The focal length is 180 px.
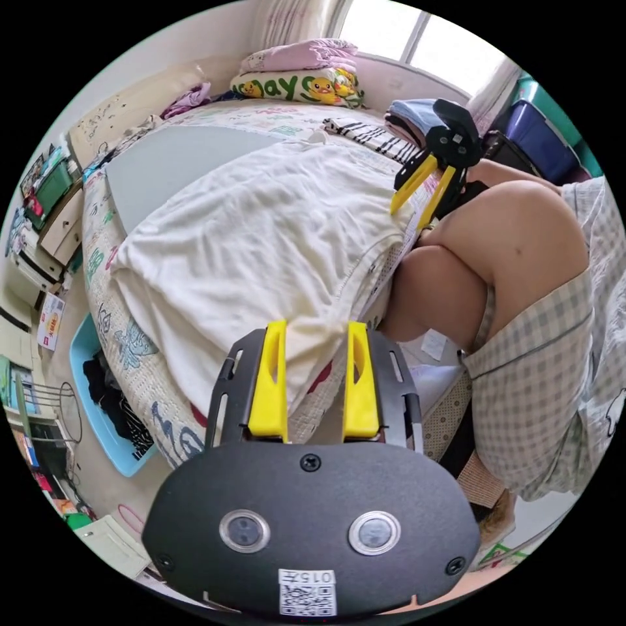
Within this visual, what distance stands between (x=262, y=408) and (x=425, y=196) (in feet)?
1.775

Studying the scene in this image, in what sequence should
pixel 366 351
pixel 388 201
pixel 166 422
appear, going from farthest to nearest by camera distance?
1. pixel 388 201
2. pixel 166 422
3. pixel 366 351

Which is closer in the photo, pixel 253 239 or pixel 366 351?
pixel 366 351

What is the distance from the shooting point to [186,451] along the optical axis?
0.423 ft

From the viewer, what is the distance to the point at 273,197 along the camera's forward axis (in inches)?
9.42

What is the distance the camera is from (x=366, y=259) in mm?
222

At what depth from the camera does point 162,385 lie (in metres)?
0.147

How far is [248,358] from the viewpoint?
87 millimetres

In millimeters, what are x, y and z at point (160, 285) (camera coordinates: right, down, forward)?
(-189, -41, 173)

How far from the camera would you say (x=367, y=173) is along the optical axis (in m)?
0.311

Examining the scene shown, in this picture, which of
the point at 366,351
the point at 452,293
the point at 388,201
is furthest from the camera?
the point at 388,201

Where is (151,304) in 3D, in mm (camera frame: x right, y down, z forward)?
(-196, -17, 166)

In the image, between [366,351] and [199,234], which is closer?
[366,351]

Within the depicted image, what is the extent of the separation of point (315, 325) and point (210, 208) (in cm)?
23.9

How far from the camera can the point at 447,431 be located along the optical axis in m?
0.240

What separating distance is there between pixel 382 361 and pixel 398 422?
0.032 metres

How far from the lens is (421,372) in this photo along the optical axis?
47.2 cm

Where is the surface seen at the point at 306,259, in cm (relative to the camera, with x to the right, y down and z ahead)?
(-1.0, -6.9, 20.6)

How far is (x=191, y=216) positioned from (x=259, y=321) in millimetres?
209

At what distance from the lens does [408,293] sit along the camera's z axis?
0.287 m

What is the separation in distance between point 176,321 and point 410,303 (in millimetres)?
342

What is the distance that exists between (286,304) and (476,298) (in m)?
0.259

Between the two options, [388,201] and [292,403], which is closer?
[292,403]
